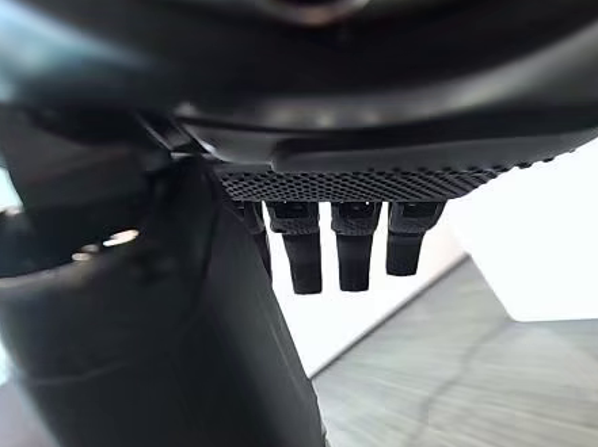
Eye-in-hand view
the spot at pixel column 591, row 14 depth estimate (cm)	4.6
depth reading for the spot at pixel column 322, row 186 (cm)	9.0
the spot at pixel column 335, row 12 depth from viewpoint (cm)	4.8
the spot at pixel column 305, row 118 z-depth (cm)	5.5
